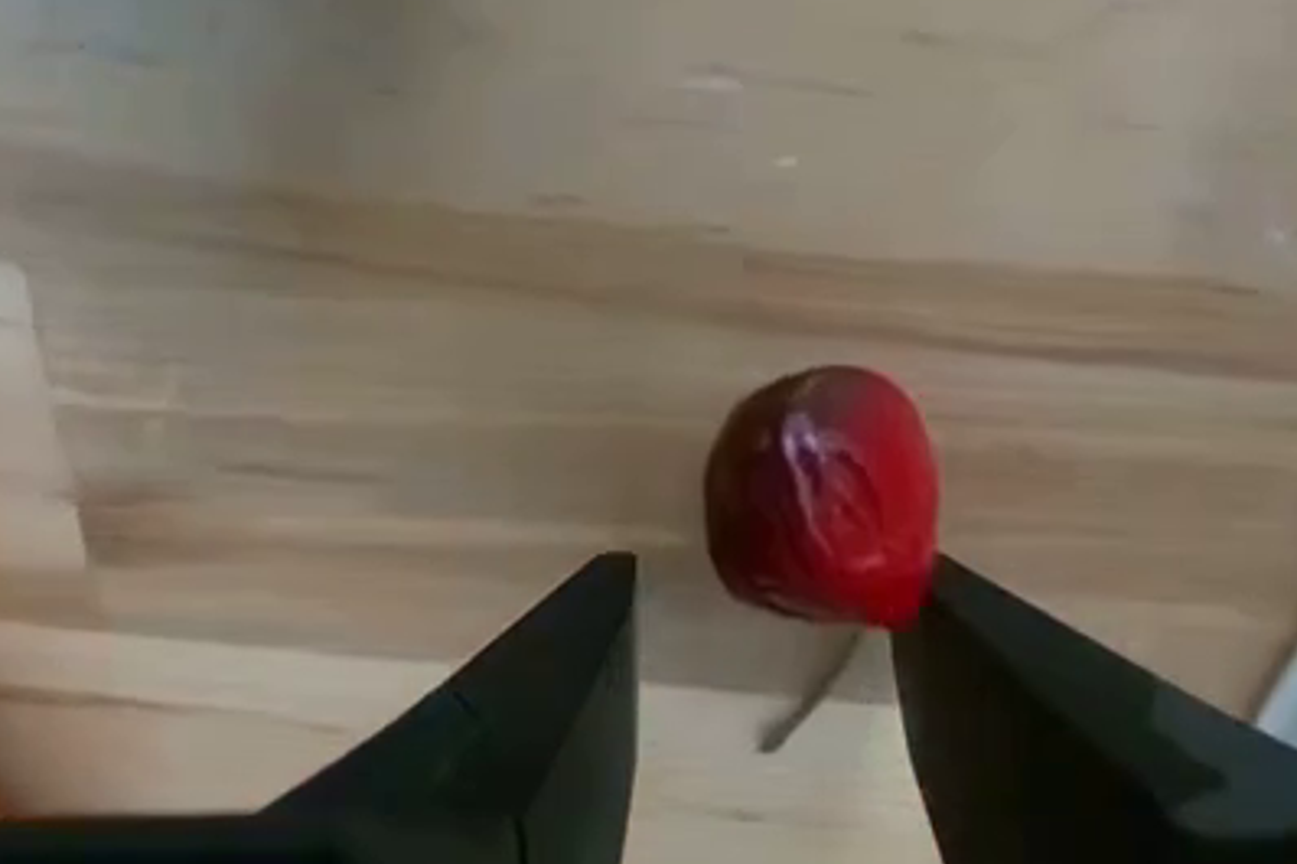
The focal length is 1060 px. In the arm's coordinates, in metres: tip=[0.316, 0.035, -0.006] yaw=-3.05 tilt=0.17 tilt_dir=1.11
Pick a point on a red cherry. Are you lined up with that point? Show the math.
Red cherry: pixel (822, 497)
Going straight down, the gripper lands at: (781, 592)
Offset right in the image ≈ 0.003 m
Offset up in the image ≈ 0.018 m
Image right, in the arm's axes = (cos(yaw), sin(yaw)) = (cos(-3.05), sin(-3.05)) = (-0.996, -0.091)
Image up, in the arm's axes = (-sin(yaw), cos(yaw)) = (0.091, -0.996)
Move = offset right × image right + offset up × image up = 0.003 × (-0.996, -0.091) + 0.018 × (0.091, -0.996) = (-0.001, -0.018) m
Target = tip + move = (0.316, 0.035) + (-0.001, -0.018) = (0.315, 0.017) m
Length of the move = √((-0.001)² + (-0.018)²) = 0.018 m
Lined up (within 0.02 m)? 0.018 < 0.02, so yes
